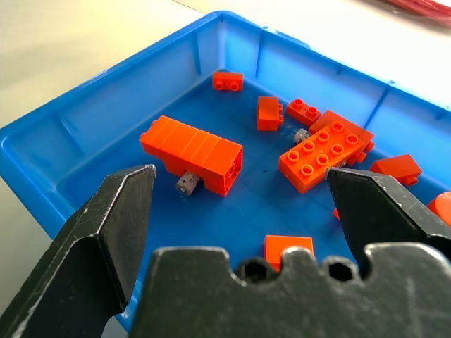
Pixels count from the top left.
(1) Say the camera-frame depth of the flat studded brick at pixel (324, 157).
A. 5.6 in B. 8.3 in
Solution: B
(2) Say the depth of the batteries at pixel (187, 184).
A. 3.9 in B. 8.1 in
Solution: B
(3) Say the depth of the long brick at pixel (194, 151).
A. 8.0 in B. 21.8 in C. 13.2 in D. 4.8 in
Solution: A
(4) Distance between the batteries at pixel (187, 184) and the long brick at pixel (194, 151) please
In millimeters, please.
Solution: 26 mm
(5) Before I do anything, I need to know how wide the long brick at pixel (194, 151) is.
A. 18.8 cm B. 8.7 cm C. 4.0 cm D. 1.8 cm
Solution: C
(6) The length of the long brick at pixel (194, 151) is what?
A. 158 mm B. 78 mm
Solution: B
